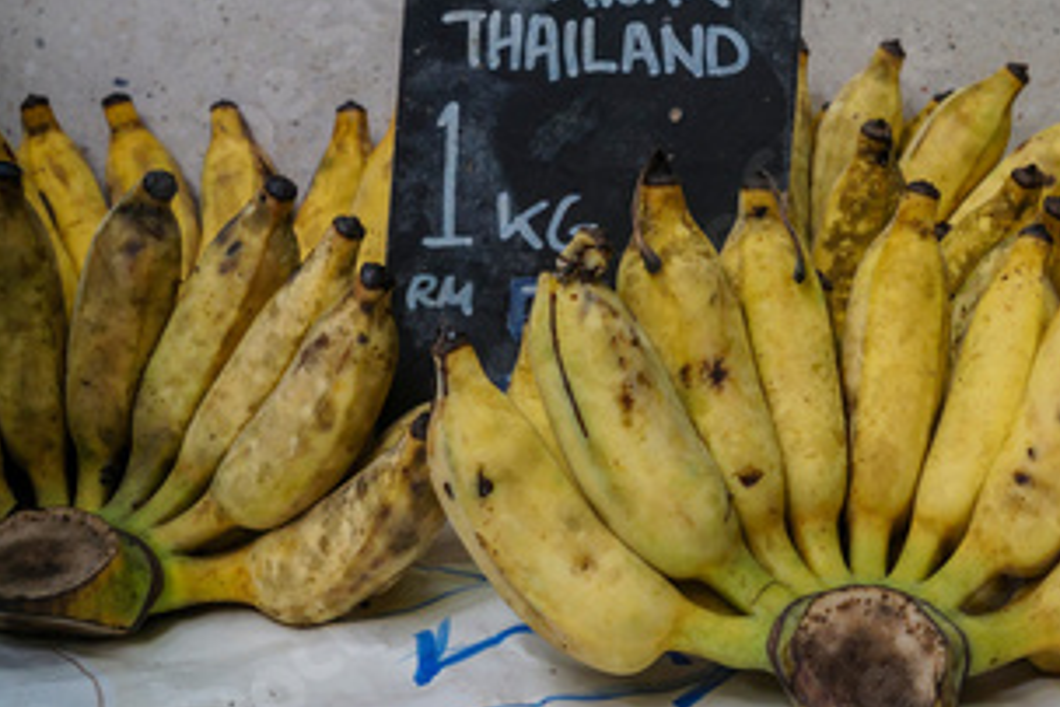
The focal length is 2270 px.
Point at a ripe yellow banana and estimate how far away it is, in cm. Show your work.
Location: (708, 362)
Endpoints: (641, 176), (795, 589)
Size in pixels = sqrt((795 - 641)**2 + (589 - 176)**2) = 441 px
True size ~ 13.5 cm
Depth = focal length * true size / size in pixels = 2270 * 13.5 / 441 = 69.5 cm
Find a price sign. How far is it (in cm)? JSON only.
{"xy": [578, 75], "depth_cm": 81.5}
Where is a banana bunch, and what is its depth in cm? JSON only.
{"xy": [862, 421], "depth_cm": 71.1}
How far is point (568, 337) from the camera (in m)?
0.67
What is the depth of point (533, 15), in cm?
81.2
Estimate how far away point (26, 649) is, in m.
0.73
